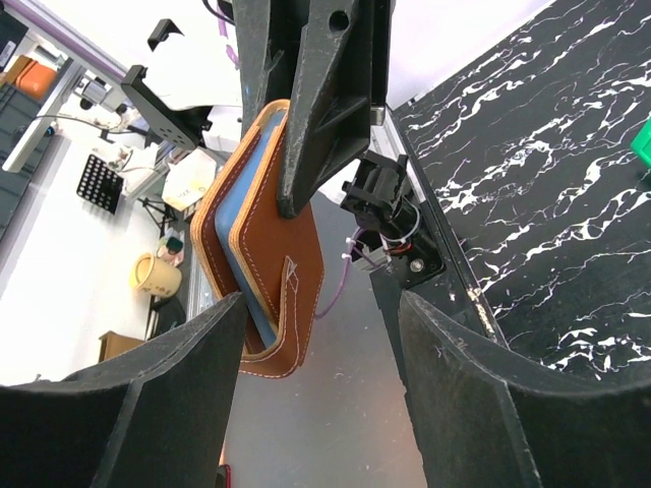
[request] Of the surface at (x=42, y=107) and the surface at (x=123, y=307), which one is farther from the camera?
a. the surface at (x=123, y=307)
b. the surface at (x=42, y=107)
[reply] a.
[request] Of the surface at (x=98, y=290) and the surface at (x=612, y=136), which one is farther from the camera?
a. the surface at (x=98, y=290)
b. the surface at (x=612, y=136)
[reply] a.
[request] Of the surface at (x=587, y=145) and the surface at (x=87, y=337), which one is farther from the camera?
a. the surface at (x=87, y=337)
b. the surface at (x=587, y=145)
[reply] a.
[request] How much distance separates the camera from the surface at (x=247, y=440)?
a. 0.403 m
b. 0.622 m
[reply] b.
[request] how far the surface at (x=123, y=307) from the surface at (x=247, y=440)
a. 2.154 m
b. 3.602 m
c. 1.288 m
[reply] a.
